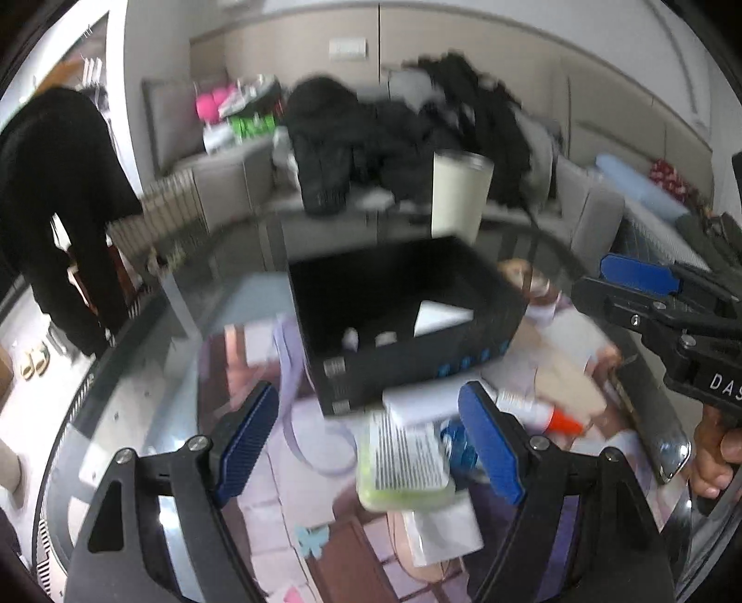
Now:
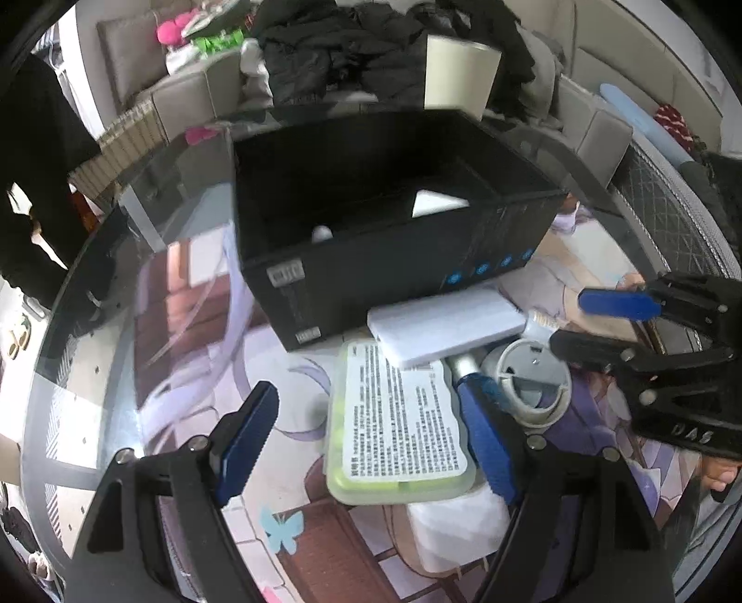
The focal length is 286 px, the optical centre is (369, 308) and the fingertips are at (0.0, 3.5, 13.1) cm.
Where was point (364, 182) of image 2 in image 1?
[380, 293]
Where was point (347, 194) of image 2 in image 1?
[368, 302]
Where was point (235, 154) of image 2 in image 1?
[288, 271]
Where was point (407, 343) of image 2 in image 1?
[409, 411]
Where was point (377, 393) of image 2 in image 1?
[390, 443]
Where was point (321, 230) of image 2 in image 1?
[351, 332]
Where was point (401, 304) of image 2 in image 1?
[406, 385]
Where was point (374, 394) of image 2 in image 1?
[388, 444]
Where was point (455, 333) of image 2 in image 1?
[443, 405]
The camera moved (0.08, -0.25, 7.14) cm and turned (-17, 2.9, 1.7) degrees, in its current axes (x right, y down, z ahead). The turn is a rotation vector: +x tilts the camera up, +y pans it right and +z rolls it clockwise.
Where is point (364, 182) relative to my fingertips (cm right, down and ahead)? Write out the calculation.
Match in image 1: (380, 293)
Lens distortion: too large to triangulate
Depth by eye ≈ 21.0 cm
Right of the camera ≈ -0.4 cm
Down from the camera ≈ -10.0 cm
From the fingertips = (right, down, depth) − fingertips = (-0.4, -10.0, 21.0) − (0.0, 3.5, 13.1) = (-0.4, -13.5, 7.9) cm
Would the fingertips close on that exact spot? no
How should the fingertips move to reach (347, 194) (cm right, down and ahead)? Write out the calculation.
Match in image 1: (368, 302)
Lens distortion: too large to triangulate
Depth by eye ≈ 21.3 cm
Right of the camera ≈ -1.7 cm
Down from the camera ≈ -9.0 cm
From the fingertips = (right, down, depth) − fingertips = (-1.7, -9.0, 21.3) − (0.0, 3.5, 13.1) = (-1.7, -12.5, 8.2) cm
Would the fingertips close on that exact spot? no
